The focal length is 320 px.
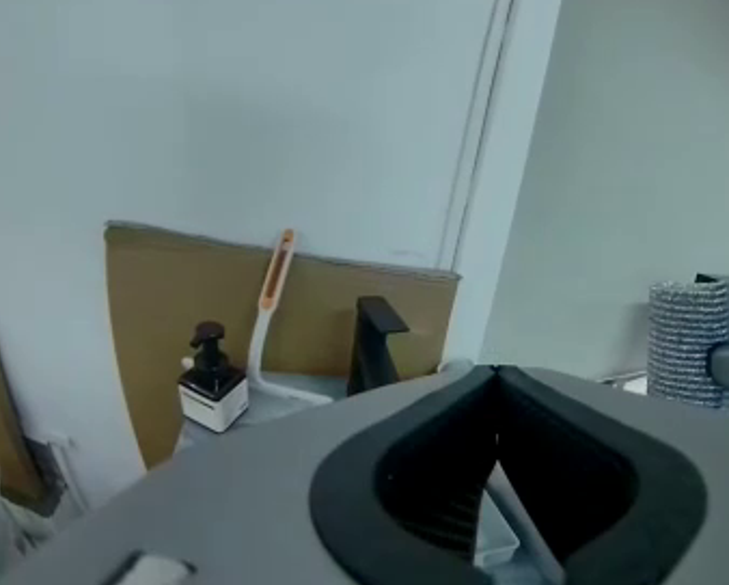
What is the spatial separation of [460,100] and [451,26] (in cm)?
13.7

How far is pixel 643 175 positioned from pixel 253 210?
109.9cm

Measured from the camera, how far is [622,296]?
3.007 feet

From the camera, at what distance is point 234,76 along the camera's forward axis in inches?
18.05

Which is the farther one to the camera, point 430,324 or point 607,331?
point 607,331

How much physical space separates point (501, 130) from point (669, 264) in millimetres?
1037

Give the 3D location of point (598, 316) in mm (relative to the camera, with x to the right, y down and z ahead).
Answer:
(770, 121, 931)

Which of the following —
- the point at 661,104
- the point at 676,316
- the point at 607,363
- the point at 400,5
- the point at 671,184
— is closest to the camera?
the point at 676,316

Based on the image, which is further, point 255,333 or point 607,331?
point 607,331

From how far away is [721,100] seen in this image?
62.5 centimetres

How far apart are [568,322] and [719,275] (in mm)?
1062

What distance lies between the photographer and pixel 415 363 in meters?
0.642

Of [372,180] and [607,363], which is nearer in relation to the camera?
[372,180]

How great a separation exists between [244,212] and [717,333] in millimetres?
599

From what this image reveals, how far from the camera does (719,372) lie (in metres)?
0.118

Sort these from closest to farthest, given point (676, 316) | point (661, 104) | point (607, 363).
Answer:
point (676, 316), point (661, 104), point (607, 363)

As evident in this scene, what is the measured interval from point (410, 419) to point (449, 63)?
580 millimetres

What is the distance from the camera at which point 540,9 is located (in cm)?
39.6

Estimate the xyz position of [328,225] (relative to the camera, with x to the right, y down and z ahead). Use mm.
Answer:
(-62, -110, 563)

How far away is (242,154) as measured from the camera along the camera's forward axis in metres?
0.507

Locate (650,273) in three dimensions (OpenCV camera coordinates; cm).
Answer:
(102.4, -1.6, 89.8)

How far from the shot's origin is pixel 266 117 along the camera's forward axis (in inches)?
19.19

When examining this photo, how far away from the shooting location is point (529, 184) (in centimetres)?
70.6
